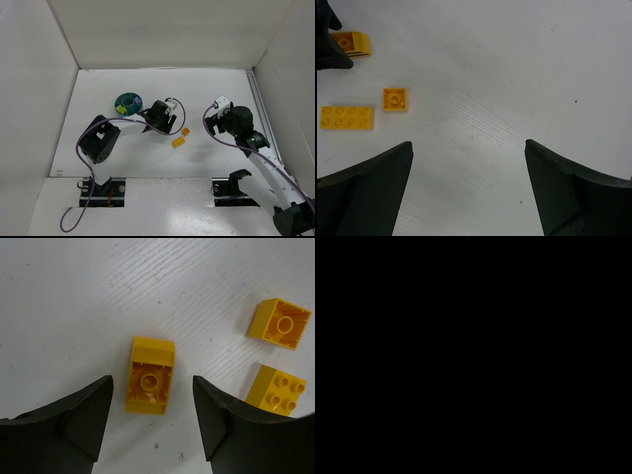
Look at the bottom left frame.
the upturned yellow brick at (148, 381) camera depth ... 14 cm
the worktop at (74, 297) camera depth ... 14 cm
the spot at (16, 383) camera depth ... 15 cm
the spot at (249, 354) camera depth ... 17 cm
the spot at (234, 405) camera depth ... 9 cm
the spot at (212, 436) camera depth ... 10 cm
